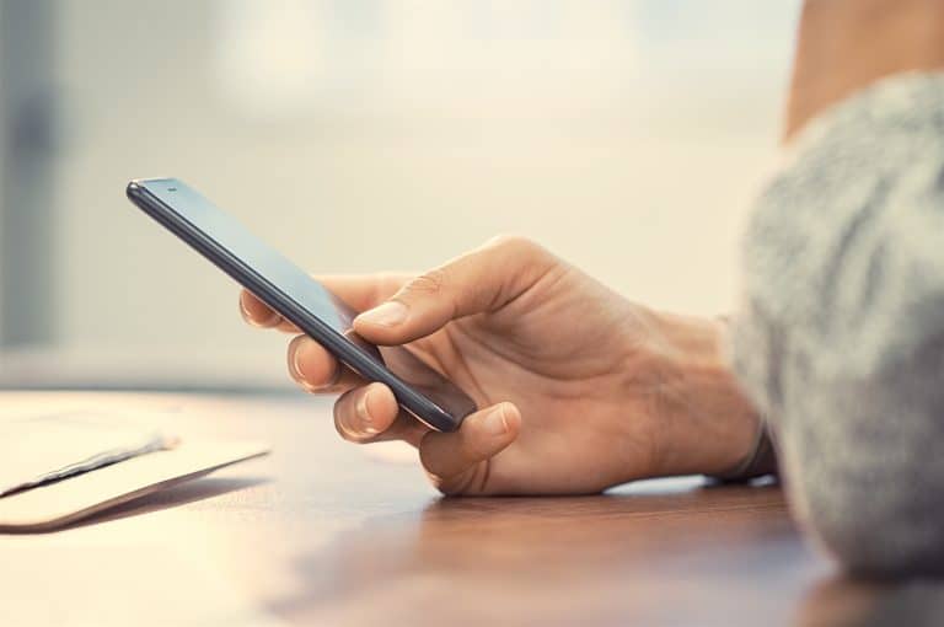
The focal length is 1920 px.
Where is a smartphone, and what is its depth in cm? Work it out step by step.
Position in the image: (299, 299)
Opposite edges: (132, 181), (461, 422)
Size in pixels = √((461 − 132)² + (422 − 181)²) = 408 px
Physical size ≈ 13.8 cm
Depth = focal length × physical size ÷ size in pixels = 1920 × 13.8 ÷ 408 = 64.9 cm
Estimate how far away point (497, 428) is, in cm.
67.4
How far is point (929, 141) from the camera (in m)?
0.458
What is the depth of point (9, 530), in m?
0.590
